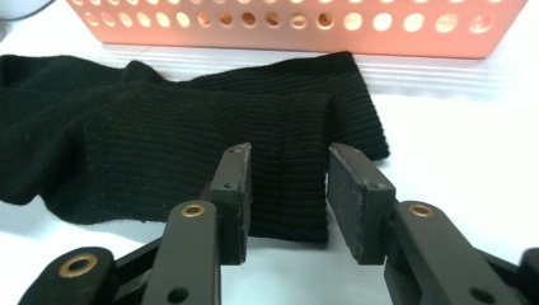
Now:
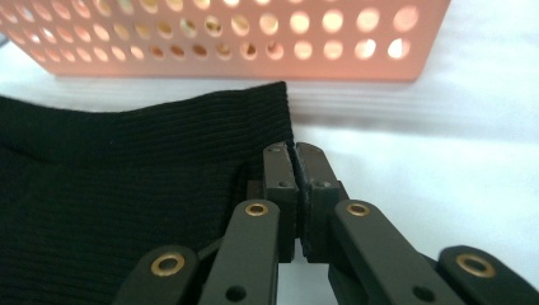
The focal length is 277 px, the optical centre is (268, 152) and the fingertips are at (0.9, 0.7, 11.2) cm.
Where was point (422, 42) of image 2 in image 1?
[505, 18]
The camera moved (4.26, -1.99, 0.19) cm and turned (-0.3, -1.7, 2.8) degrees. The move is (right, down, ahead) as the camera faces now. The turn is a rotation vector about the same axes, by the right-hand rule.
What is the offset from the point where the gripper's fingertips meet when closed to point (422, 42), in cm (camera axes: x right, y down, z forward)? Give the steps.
Same point in image 1: (505, 18)
Lens distortion: small
Corrected for the turn = (505, 18) rotated by (0.3, 1.7, -2.8) degrees = (513, 1)
Parallax in x = 513 - 422 = 91 px
Pixels from centre = 513 - 268 = 245 px
Depth = (focal length · move right - pixels from centre · move ahead) / parallax = (277 · 4.26 - 245 · 0.19) / 91 = (1180.02 - 46.55) / 91 = 1133.47 / 91 = 12.5 cm
Right of the camera = (x - centre x) · depth / focal length = (422 - 268) · 12.5 / 277 = 6.9 cm
Down from the camera = (y - centre y) · depth / focal length = (42 - 152) · 12.5 / 277 = -5.0 cm
Offset = (right, down, depth) - fingertips = (6.9, -5.0, 12.5) - (0.9, 0.7, 11.2) = (6.0, -5.7, 1.3) cm
If I closed now, would that point be between the fingertips? no
